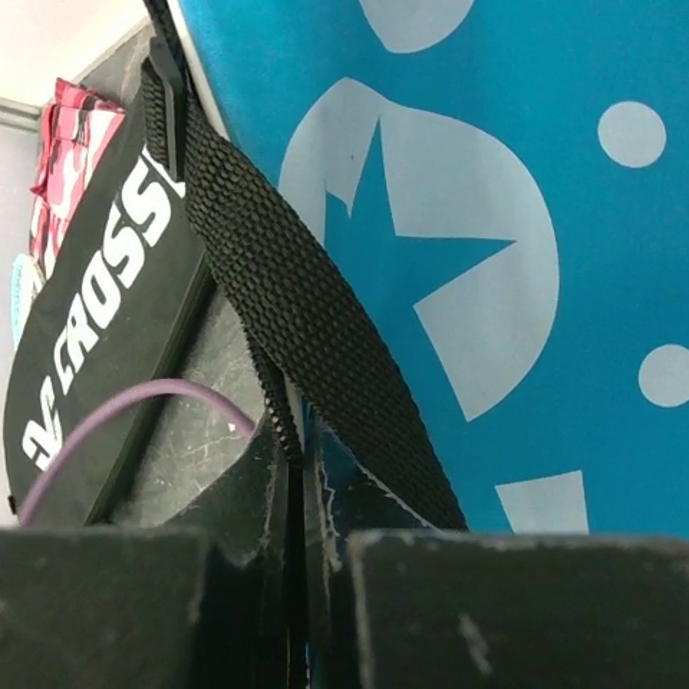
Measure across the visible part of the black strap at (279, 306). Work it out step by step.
Actual span: about 2.1 cm
Edges: (243, 323), (342, 278)
Apparent span = sqrt((342 - 243)^2 + (323 - 278)^2) = 109 px
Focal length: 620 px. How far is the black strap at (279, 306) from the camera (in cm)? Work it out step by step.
Distance = focal length * actual span / apparent span = 620 * 2.1 / 109 = 11.9 cm
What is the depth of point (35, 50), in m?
0.69
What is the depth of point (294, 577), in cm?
8.8
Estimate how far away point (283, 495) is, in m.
0.09
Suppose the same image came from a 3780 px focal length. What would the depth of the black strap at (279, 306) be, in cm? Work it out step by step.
Distance = focal length * actual span / apparent span = 3780 * 2.1 / 109 = 72.8 cm
